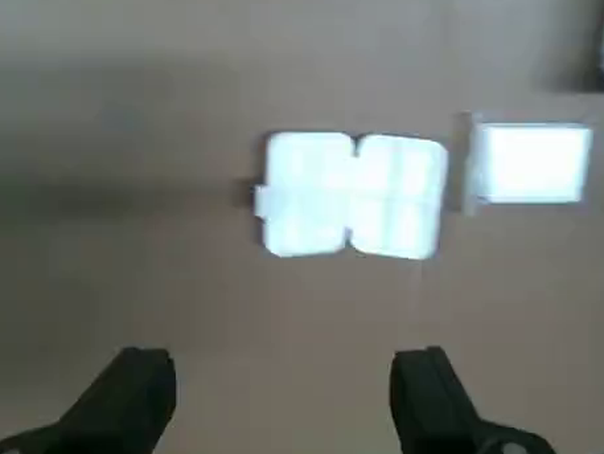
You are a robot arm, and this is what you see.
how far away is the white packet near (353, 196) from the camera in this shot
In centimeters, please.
approximately 45.7 centimeters
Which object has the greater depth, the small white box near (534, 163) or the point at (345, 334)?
the point at (345, 334)
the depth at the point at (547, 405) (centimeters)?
approximately 57.4 centimeters
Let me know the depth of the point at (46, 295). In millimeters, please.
approximately 486 millimeters
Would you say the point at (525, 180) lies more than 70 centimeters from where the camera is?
no
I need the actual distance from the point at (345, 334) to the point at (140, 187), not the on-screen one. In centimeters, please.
approximately 24.5 centimeters
